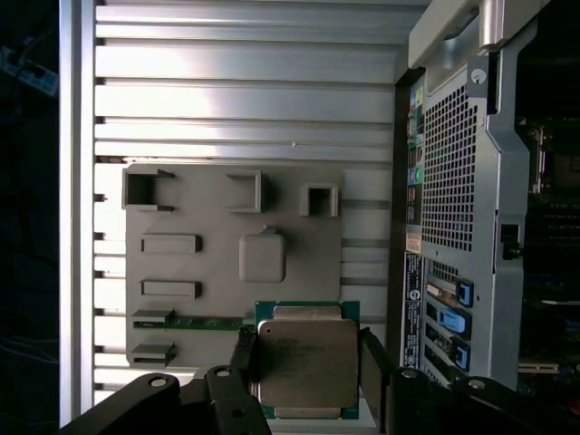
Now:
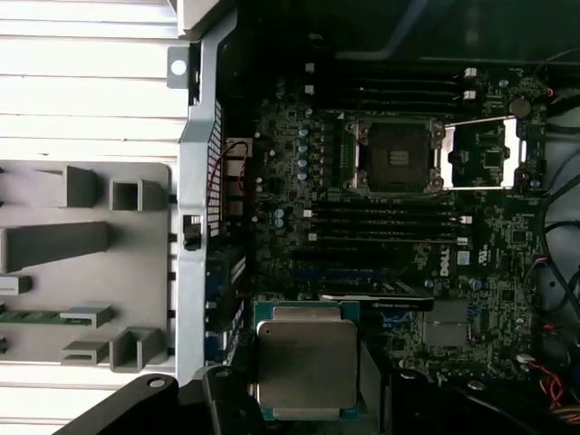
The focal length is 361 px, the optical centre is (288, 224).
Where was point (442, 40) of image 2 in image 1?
out of view
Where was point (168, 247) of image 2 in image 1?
[341, 252]
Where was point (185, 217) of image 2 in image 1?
[502, 226]
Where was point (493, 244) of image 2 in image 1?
out of view
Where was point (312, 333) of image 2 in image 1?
moved
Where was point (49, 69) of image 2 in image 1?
[220, 72]
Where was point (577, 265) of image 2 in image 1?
out of view
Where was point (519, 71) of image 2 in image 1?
out of view
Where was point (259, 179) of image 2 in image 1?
hidden
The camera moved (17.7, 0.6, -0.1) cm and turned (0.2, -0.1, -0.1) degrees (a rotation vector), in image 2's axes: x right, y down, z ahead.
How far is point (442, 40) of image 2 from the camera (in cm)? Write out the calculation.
Match in image 1: out of view, so can't triangulate
Estimated depth ≈ 30.1 cm
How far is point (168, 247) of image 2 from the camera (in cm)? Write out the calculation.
Match in image 1: (341, 252)
Lens distortion: small
With the camera's turn undone = (341, 252) rotated by (-0.2, 0.1, 0.1) degrees = (342, 253)
Parallax in x = 342 − 168 = 174 px
Pixels from centre = 342 − 288 = 54 px
Depth = (focal length × move right − pixels from centre × move ahead) ÷ parallax = (361 × 17.7 − 54 × (-0.1)) ÷ 174 = (6389.7 − (-5.4)) ÷ 174 = 6395.1 ÷ 174 = 36.8 cm
